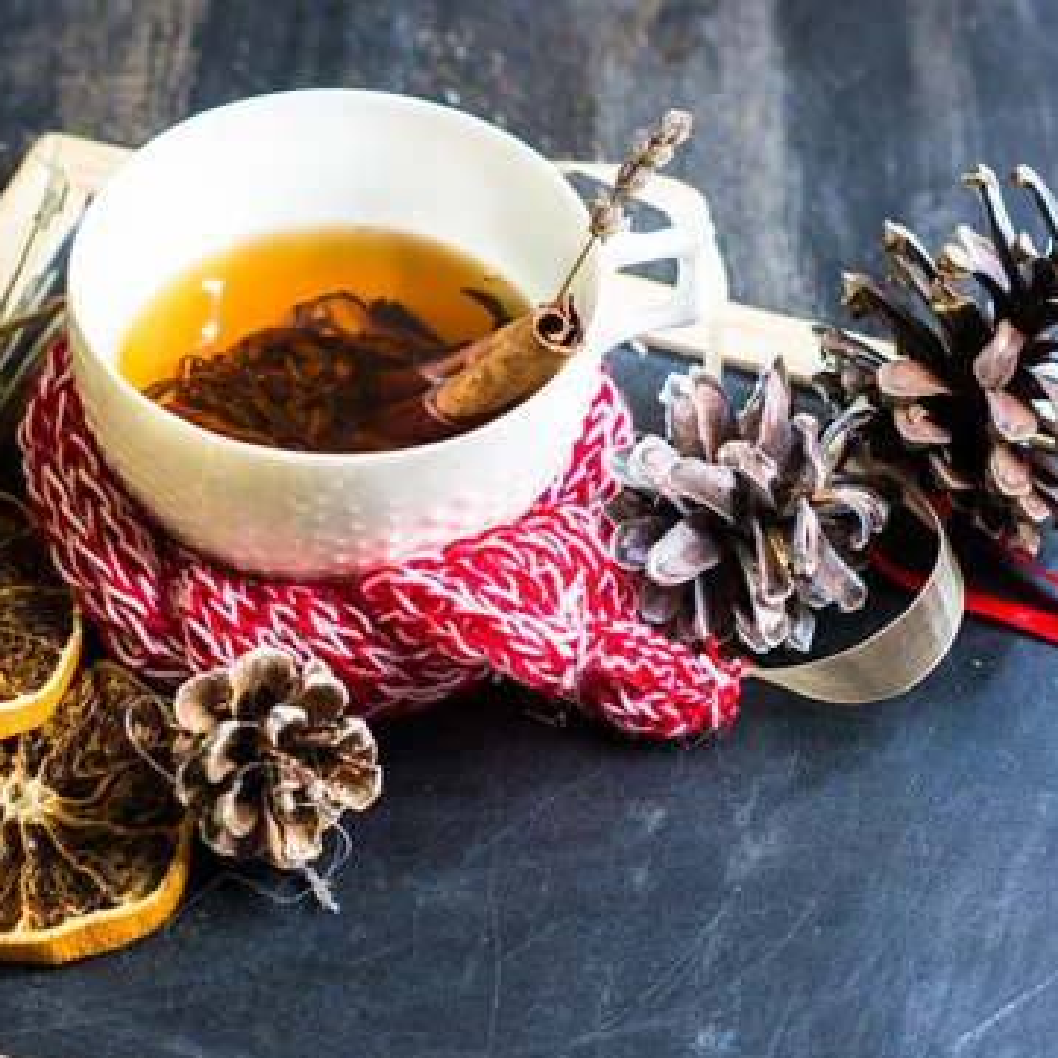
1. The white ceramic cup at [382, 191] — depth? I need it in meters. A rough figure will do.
0.59 m
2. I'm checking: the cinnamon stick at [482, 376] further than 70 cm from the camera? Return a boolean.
False
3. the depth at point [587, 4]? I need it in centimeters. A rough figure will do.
76 cm
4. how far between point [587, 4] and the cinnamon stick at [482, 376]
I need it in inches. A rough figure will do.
10 in
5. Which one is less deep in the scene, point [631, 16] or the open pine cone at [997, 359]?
The open pine cone at [997, 359]
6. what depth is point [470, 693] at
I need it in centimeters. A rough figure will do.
57 cm
